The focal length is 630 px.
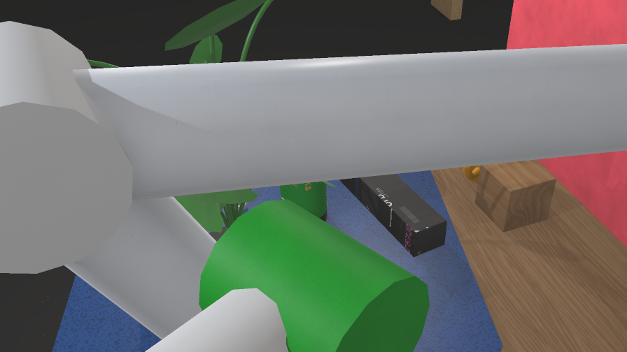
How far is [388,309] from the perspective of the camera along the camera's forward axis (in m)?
0.215

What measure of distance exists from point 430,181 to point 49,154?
2.136ft

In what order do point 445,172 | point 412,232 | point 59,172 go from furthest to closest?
point 445,172
point 412,232
point 59,172

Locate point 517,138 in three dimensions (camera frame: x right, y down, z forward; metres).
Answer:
(0.105, -0.019, 0.324)

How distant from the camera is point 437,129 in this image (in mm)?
307

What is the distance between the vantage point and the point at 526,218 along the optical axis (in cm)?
75.6

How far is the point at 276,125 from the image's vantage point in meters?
0.283

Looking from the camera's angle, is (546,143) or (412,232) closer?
(546,143)

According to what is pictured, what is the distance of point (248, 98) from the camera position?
0.923ft

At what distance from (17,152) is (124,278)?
0.095m

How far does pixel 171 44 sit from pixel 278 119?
0.196 metres

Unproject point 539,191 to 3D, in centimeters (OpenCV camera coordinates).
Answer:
(26.3, 1.8, 73.6)

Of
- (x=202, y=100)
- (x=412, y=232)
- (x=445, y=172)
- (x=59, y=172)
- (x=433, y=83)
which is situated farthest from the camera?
(x=445, y=172)

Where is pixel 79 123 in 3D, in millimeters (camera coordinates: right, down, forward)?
(-90, -20, 244)

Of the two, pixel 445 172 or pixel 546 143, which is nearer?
pixel 546 143

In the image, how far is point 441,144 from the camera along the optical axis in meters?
0.312

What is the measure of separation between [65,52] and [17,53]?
0.096ft

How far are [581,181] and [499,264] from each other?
0.425 meters

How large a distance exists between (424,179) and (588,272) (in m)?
0.239

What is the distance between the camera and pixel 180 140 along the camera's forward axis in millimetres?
273

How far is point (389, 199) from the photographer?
0.753 m

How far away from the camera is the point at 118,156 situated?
0.258 metres
